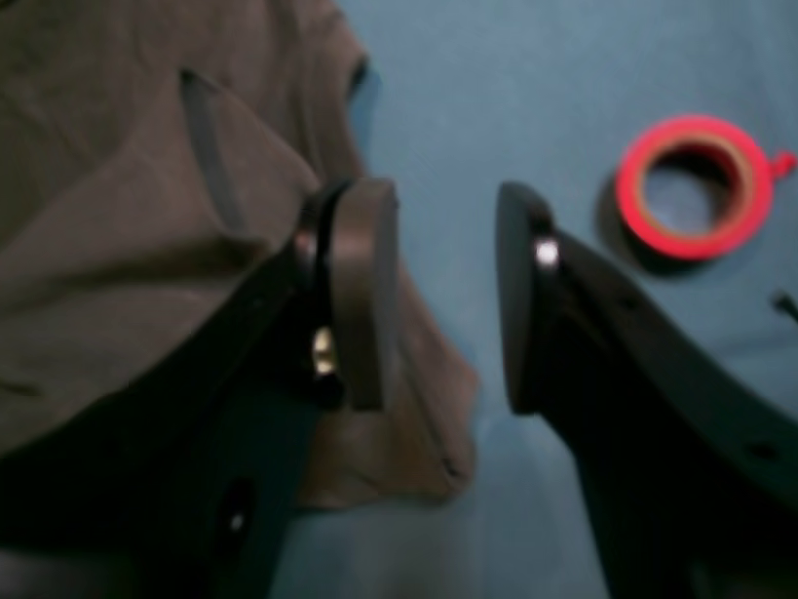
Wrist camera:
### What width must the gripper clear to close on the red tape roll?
0.048 m

